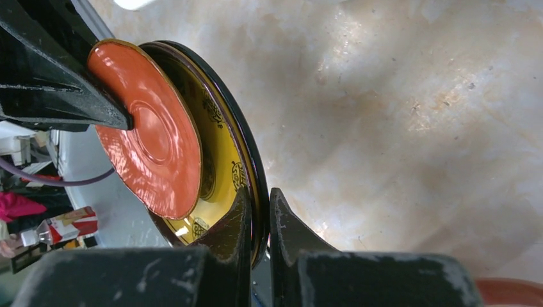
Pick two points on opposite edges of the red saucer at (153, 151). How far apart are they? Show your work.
True size ≈ 11.4 cm
Edges: (99, 43), (191, 211)
Size in the image = √((191 − 99)² + (211 − 43)²) = 192 px
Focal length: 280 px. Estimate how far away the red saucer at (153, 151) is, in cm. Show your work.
Distance = focal length × true size / size in the image = 280 × 11.4 / 192 = 16.6 cm
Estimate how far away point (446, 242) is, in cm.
17.9
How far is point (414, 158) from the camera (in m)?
0.183
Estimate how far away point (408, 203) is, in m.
0.190
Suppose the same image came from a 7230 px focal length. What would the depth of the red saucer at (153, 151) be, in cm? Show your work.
Distance = focal length × true size / size in the image = 7230 × 11.4 / 192 = 429.3 cm
